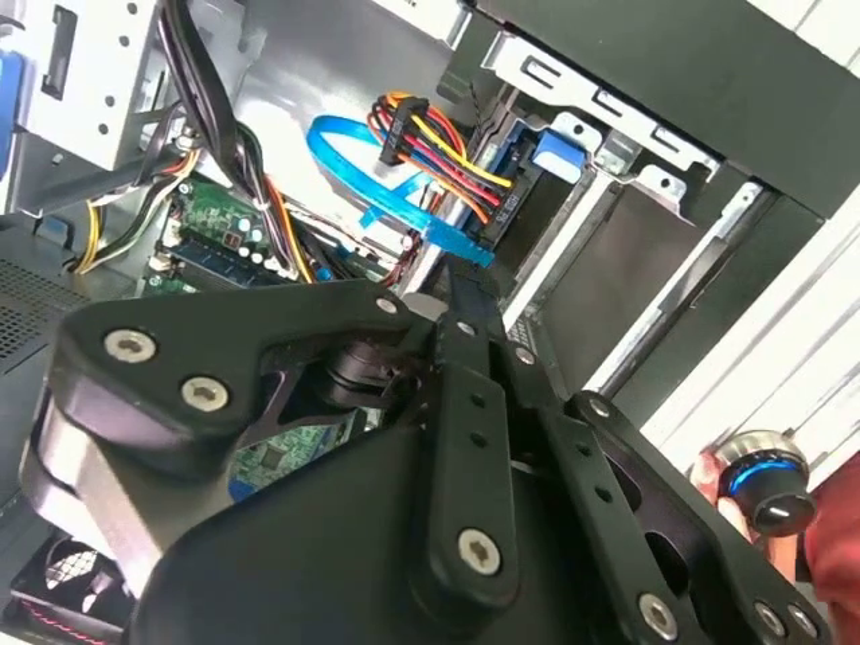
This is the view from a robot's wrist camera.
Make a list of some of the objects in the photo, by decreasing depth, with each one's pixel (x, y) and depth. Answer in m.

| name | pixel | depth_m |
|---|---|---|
| green circuit board | [258, 465] | 0.431 |
| green circuit board | [155, 284] | 0.364 |
| green circuit board | [208, 210] | 0.341 |
| black computer fan | [69, 590] | 0.327 |

